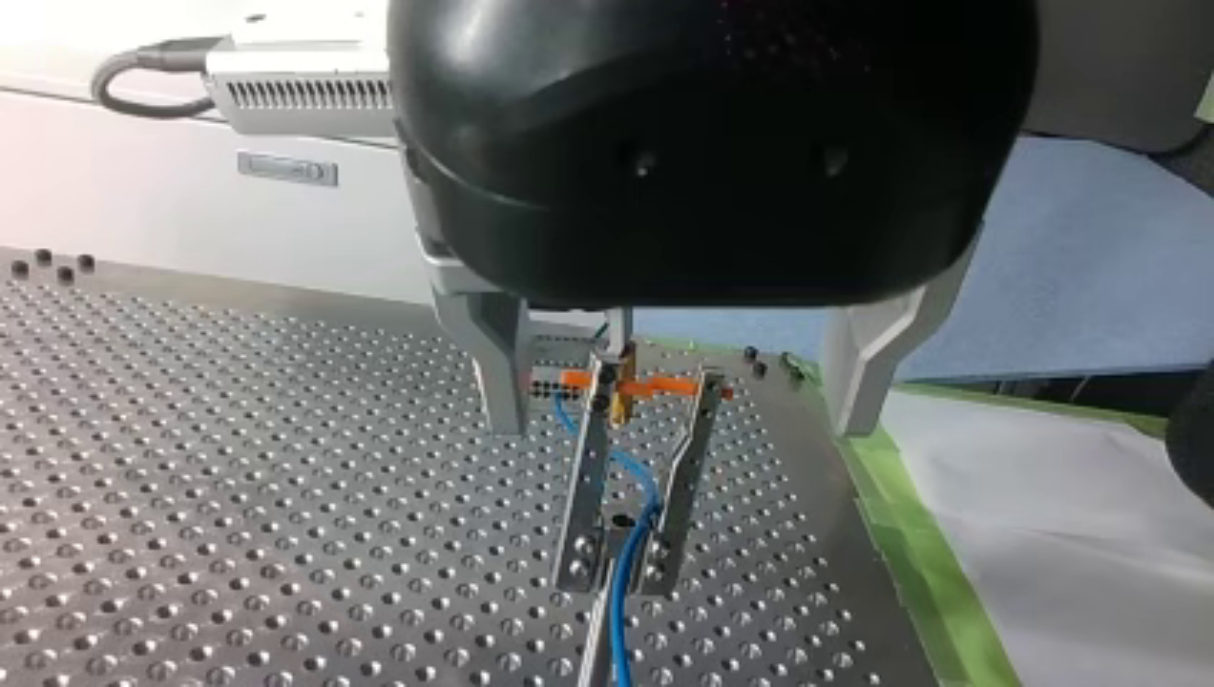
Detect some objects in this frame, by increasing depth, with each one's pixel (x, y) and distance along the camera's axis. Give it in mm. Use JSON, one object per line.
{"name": "metal bracket", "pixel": [576, 565], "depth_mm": 214}
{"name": "metal bracket", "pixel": [665, 553], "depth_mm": 219}
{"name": "green tape", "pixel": [946, 611], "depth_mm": 415}
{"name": "white paper sheet", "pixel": [1092, 562], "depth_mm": 495}
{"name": "green tape", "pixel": [1149, 425], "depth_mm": 716}

